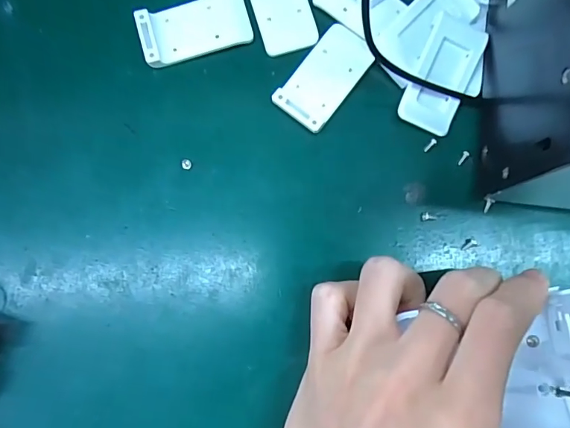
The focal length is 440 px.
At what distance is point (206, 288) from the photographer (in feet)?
0.69

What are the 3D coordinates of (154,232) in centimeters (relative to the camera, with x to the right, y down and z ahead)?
(-6.3, 0.9, 21.5)

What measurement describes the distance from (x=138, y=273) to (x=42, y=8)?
0.15 meters

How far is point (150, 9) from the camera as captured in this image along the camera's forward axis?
0.740 ft

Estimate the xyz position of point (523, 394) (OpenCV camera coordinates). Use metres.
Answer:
(0.106, 0.080, 0.193)

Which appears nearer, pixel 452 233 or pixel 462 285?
pixel 462 285

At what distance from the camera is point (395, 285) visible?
180 millimetres

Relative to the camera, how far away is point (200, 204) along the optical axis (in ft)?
0.71

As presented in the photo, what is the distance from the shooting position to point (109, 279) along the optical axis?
21.1cm

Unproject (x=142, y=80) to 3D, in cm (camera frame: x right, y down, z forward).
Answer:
(-7.2, -6.7, 22.3)

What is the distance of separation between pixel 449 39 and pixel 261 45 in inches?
3.65

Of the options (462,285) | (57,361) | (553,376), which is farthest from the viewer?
(57,361)

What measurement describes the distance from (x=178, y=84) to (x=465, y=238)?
162 mm

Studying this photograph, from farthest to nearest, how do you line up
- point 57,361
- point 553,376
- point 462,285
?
point 57,361
point 553,376
point 462,285

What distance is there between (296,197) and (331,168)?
2.4 centimetres

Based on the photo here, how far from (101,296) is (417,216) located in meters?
0.16

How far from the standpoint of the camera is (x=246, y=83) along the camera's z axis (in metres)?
0.23

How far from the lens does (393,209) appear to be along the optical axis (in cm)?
21.8

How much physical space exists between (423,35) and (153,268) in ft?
0.57

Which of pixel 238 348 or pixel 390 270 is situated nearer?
pixel 390 270

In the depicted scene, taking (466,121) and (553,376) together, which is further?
(466,121)

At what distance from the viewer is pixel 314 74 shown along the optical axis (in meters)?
0.22

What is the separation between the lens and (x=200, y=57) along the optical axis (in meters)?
0.23
